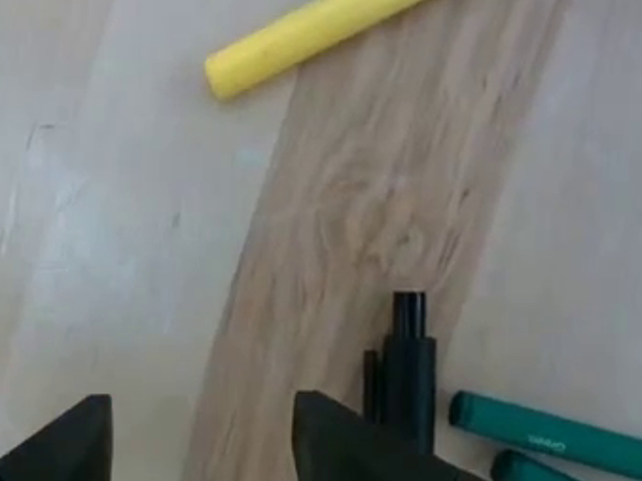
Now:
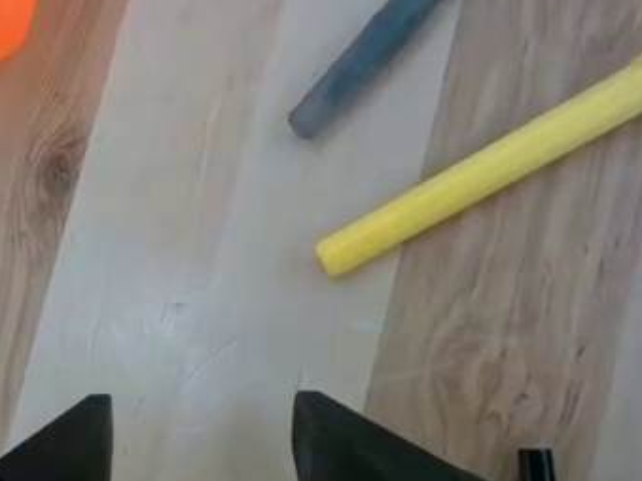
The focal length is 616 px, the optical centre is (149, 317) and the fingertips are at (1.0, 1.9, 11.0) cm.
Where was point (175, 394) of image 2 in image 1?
[43, 230]
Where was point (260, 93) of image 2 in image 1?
out of view
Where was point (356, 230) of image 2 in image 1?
[252, 44]
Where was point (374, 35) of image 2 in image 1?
out of view
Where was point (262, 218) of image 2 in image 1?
[148, 27]
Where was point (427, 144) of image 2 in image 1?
out of view
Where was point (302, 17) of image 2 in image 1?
out of view
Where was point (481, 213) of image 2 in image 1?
[386, 33]
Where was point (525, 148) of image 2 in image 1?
out of view
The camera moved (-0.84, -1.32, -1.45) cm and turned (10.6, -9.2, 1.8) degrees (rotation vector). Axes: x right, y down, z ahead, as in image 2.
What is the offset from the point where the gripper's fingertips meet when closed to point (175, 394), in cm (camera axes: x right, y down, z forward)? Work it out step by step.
Same point in image 1: (43, 230)
Lens distortion: small
Corrected for the turn = (43, 230) rotated by (-10.6, 9.2, -1.8) degrees = (143, 347)
Shift in y = 347 - 394 = -47 px
Pixels from centre = 347 - 317 = 30 px
Depth = (focal length * move down - pixels from centre * move ahead) / shift = (616 * (-1.32) - 30 * (-1.45)) / (-47) = (-813.12 - (-43.5)) / (-47) = -769.62 / (-47) = 16.4 cm
Right of the camera = (x - centre x) * depth / focal length = (175 - 149) * 16.4 / 616 = 0.7 cm
Down from the camera = (y - centre y) * depth / focal length = (394 - 317) * 16.4 / 616 = 2.0 cm
From the fingertips = (right, down, depth) - fingertips = (0.7, 2.0, 16.4) - (1.0, 1.9, 11.0) = (-0.3, 0.1, 5.4) cm
Between the fingers? no
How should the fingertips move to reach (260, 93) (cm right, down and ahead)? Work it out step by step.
Same point in image 1: out of view, so can't triangulate
Depth: about 16.2 cm
Right of the camera = (x - centre x) * depth / focal length = (260 - 149) * 16.2 / 616 = 2.9 cm
Down from the camera = (y - centre y) * depth / focal length = (93 - 317) * 16.2 / 616 = -5.9 cm
From the fingertips = (right, down, depth) - fingertips = (2.9, -5.9, 16.2) - (1.0, 1.9, 11.0) = (1.9, -7.8, 5.2) cm
Between the fingers? no
